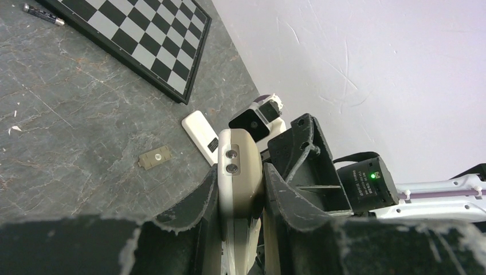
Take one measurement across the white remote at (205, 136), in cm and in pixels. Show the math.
Actual size ≈ 4.8 cm
Edges: (194, 144), (214, 131)
Size in pixels = √((214 - 194)² + (144 - 131)²) = 24 px
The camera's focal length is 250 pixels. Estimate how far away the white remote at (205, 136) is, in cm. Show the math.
Distance = focal length · actual size / size in pixels = 250 · 4.8 / 24 = 50.0 cm
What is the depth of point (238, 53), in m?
0.745
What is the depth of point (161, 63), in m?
0.446
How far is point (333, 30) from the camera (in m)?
0.655
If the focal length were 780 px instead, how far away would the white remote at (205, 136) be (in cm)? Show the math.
Distance = focal length · actual size / size in pixels = 780 · 4.8 / 24 = 156.0 cm
